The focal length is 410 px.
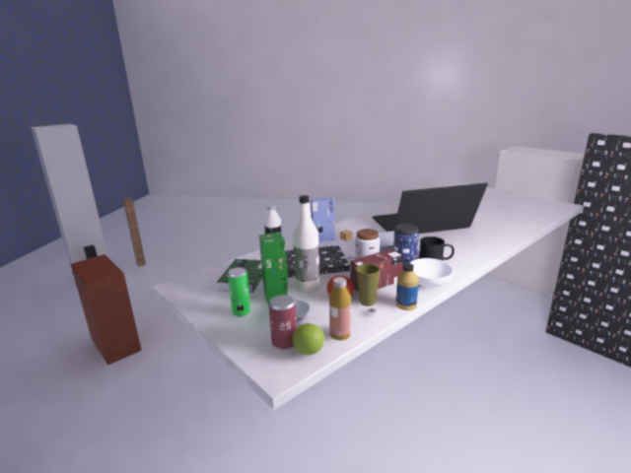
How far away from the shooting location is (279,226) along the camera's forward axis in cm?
152.7

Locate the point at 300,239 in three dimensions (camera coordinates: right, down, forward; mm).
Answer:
(-45, 10, 1214)

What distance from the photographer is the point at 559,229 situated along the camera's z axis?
8.288ft

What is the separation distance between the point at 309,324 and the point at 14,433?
64.52 inches

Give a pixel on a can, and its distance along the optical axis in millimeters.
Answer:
(282, 320), 989 millimeters

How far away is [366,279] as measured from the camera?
115.5cm

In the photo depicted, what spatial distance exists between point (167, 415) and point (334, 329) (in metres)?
1.220

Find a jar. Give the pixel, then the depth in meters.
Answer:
(406, 241), 1.354 meters

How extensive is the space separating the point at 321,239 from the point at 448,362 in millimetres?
1033

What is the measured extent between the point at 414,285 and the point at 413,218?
544 mm

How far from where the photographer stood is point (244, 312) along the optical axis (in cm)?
115.8

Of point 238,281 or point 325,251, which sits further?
point 325,251

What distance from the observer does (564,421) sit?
5.765ft

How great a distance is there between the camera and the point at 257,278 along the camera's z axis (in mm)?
1332

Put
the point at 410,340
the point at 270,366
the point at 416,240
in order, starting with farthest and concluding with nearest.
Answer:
the point at 410,340, the point at 416,240, the point at 270,366

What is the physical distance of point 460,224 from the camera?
5.644ft

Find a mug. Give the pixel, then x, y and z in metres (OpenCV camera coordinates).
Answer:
(434,250), at (0.398, 0.048, 1.378)

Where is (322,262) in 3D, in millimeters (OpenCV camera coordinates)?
(26, 90, 1420)

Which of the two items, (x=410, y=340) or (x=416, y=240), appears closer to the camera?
(x=416, y=240)

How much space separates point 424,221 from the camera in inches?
65.25

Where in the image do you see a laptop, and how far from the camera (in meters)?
[436, 208], 1.624 meters
